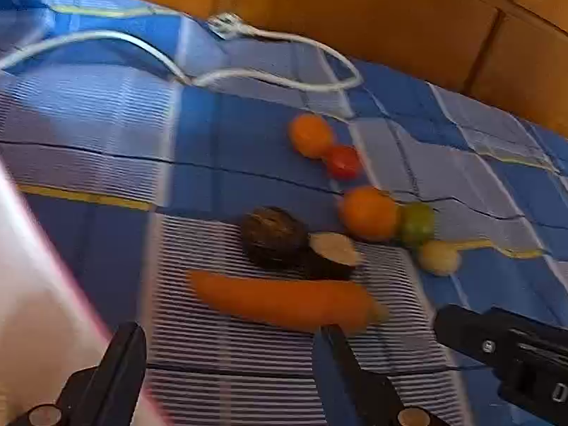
If you set aside whichever of the red tomato near <342, 162> and the orange carrot is farther from the camera, is the red tomato near <342, 162> what remains? -> No.
Shifting my gaze from the orange carrot to the green fruit near <417, 219> in this shot, do my eyes move left or right? -> Right.
If we keep only the pixel columns to the left of the orange carrot's center, is the green fruit near <417, 219>'s center kept? -> No.
Of the statements the red tomato near <342, 162> is nearer or the orange carrot is nearer, regarding closeness to the lens, which one is an error? -> The red tomato is nearer.
